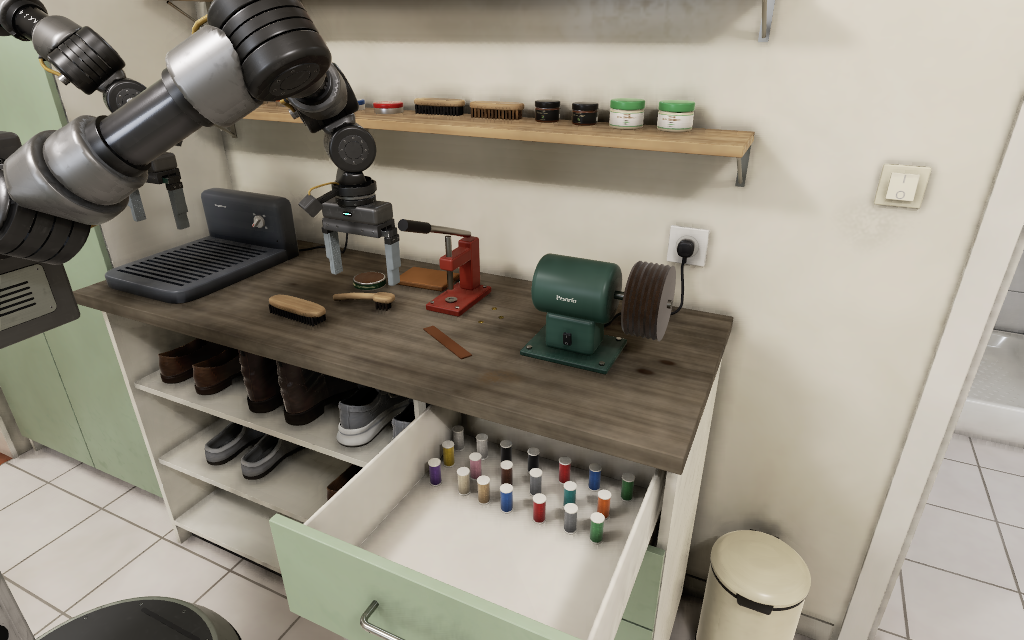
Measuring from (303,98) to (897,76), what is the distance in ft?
3.271

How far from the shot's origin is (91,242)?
1.576 m

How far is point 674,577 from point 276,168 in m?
1.530

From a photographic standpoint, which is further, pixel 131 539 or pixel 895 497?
pixel 131 539

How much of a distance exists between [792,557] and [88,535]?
2.089 metres

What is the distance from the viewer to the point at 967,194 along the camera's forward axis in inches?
42.89

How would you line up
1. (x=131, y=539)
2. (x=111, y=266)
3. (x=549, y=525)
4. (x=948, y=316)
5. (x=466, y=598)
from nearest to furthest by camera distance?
(x=466, y=598) → (x=549, y=525) → (x=948, y=316) → (x=111, y=266) → (x=131, y=539)

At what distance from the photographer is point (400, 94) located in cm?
151.0

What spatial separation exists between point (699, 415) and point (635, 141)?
511 mm

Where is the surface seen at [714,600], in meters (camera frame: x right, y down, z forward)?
(0.479, 0.664, 1.438)

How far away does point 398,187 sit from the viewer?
1.625m

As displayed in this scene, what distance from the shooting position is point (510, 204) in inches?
59.00

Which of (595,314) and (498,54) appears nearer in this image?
(595,314)

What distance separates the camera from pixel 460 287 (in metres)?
1.470

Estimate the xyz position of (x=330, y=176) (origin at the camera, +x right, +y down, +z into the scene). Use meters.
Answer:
(-0.511, -0.404, 1.712)

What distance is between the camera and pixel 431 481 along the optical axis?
1150 mm

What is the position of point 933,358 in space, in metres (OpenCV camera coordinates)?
(0.844, 0.077, 1.216)

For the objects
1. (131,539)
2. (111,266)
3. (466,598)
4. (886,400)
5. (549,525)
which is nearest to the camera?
(466,598)

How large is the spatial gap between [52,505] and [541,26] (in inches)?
86.71

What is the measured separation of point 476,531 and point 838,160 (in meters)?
0.962

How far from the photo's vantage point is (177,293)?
1421 mm

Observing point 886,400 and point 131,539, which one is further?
point 131,539

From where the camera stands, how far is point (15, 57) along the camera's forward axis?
1410 millimetres
